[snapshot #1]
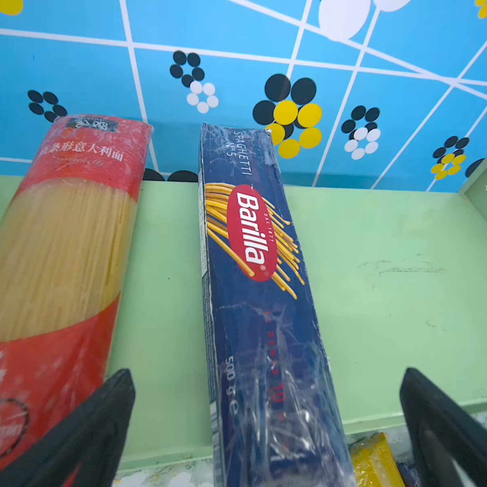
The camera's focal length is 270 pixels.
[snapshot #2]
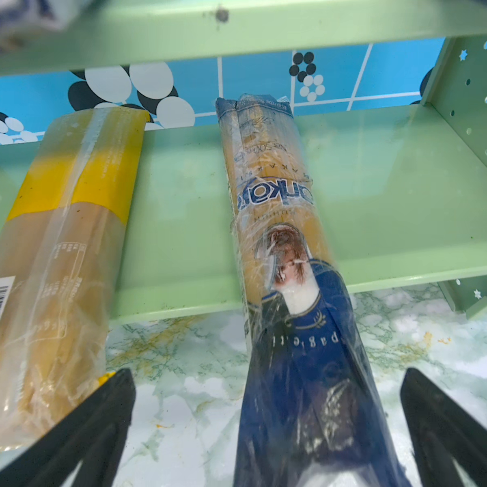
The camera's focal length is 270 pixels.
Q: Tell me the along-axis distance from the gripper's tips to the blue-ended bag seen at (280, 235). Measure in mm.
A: Close to 83 mm.
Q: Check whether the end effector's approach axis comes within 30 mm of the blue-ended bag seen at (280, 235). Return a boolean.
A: true
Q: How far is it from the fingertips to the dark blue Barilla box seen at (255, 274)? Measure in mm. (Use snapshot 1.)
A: About 73 mm straight-line.
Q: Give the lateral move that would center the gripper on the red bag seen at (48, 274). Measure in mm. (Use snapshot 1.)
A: Estimate: 122 mm left.
